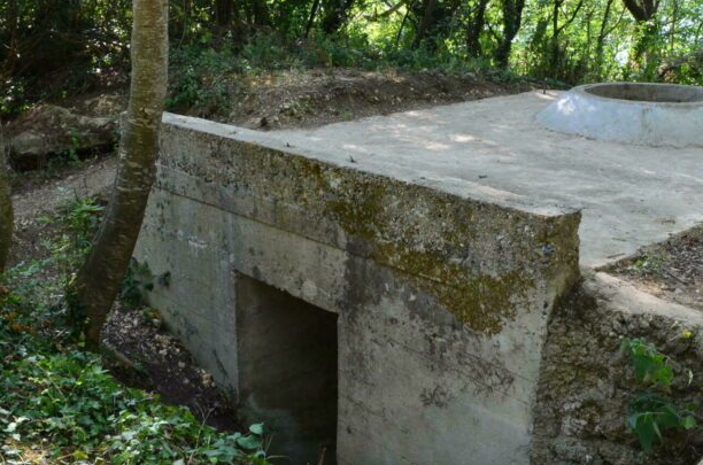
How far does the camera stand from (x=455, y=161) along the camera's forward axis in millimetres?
6787

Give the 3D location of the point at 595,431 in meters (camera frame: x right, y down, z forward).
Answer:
(1.15, 0.94, 4.32)

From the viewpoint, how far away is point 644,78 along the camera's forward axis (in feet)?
36.6

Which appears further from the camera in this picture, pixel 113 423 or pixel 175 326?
pixel 175 326

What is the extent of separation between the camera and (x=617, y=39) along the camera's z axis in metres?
18.0

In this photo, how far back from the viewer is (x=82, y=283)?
544cm

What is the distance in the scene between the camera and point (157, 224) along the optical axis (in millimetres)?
7132

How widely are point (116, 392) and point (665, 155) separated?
4541 mm

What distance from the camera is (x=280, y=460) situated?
22.8 ft

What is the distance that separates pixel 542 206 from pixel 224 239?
8.93ft

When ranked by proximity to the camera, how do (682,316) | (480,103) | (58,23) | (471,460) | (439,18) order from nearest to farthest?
(682,316) → (471,460) → (480,103) → (58,23) → (439,18)

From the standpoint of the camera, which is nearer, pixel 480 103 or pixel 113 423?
pixel 113 423

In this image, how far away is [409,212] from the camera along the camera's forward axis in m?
4.91

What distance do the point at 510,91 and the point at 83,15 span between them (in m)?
5.33

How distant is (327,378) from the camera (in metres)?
7.22

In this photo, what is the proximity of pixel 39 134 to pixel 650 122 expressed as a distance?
6560 mm

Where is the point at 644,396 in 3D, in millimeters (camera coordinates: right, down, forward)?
(1319, 738, 4089)

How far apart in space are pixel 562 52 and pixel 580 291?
8.81m

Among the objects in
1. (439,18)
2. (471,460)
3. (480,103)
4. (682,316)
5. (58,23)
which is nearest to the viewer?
(682,316)

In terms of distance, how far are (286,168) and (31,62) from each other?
6999 mm

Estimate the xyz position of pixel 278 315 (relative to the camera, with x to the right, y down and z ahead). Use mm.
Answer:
(-528, 600, 6753)

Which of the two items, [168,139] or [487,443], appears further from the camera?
[168,139]

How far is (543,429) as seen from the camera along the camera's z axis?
14.7 feet
